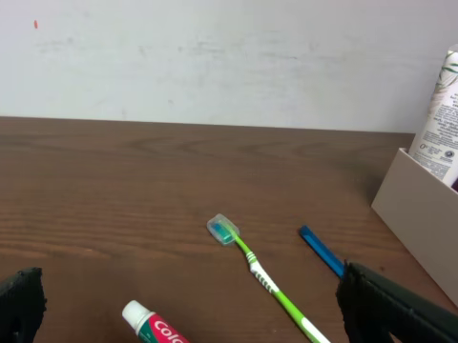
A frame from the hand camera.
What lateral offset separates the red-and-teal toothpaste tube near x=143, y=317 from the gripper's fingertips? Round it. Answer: 3 centimetres to the left
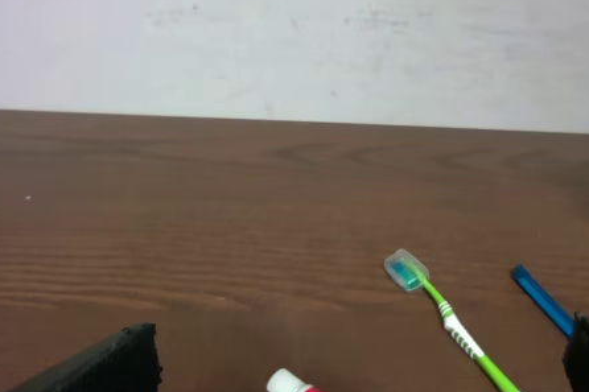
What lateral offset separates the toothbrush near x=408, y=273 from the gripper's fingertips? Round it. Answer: 4 centimetres to the right
